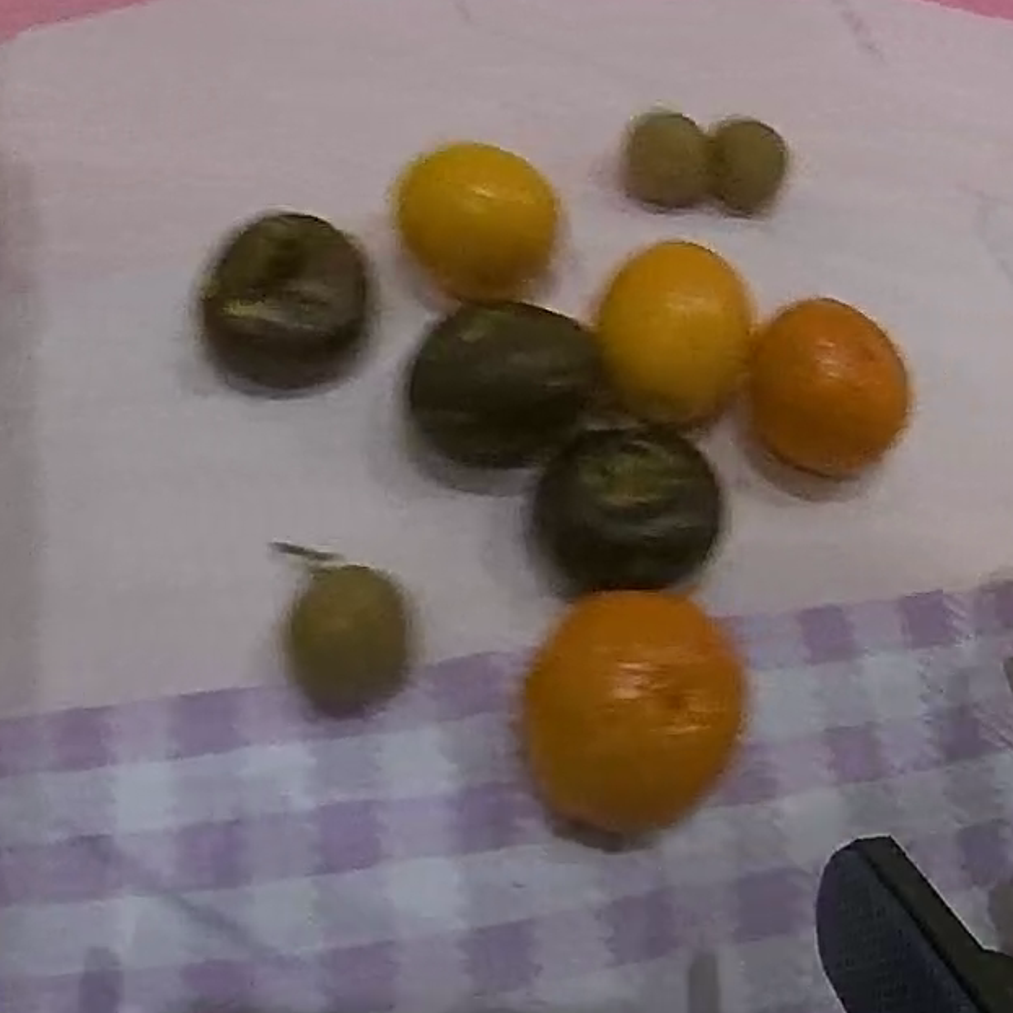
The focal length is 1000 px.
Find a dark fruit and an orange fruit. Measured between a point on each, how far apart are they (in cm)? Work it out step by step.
Dark fruit: at (282, 303), depth ≈ 21.2 cm
Orange fruit: at (635, 694), depth ≈ 15.8 cm
Offset across the image ≈ 10.0 cm
Depth offset = 21.2 − 15.8 = 5.4 cm
Distance = √(offset across the image² + depth offset²) = √(10.0² + 5.4²) = 11.4 cm
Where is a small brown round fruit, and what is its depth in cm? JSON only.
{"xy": [743, 150], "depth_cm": 23.9}
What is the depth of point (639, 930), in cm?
17.0
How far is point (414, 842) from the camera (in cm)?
17.8
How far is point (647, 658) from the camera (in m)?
0.16
